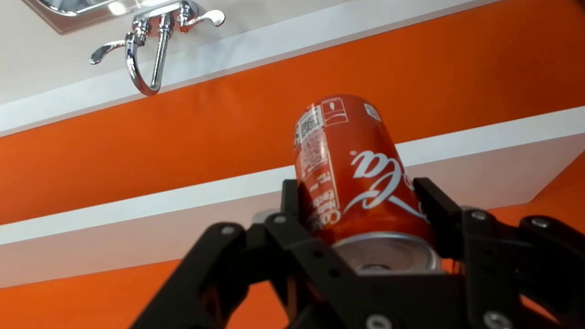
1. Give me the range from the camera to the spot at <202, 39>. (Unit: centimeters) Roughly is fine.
77 cm
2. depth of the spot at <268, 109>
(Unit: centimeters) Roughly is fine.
67 cm
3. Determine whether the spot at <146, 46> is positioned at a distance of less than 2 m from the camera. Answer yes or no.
yes
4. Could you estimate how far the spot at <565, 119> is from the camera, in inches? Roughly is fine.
12 in
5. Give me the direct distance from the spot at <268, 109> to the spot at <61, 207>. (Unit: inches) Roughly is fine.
19 in
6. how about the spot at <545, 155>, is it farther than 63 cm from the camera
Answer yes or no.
no
